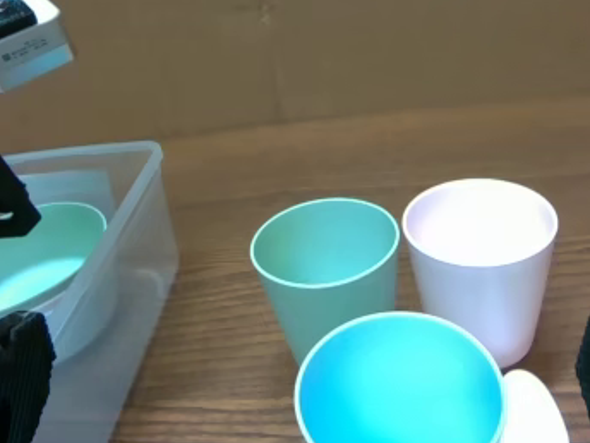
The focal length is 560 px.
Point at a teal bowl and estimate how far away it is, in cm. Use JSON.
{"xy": [398, 392], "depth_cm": 24.2}
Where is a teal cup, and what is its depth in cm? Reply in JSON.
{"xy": [325, 244], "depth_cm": 33.1}
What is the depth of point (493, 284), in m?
0.26
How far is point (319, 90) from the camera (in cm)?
61.8
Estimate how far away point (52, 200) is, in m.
0.42
